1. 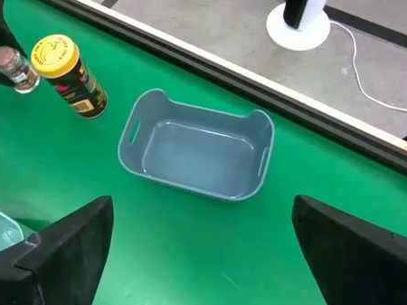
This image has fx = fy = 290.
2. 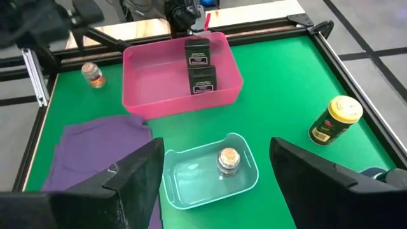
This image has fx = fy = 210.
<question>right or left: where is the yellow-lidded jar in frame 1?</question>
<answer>left</answer>
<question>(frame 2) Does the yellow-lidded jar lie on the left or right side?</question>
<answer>right</answer>
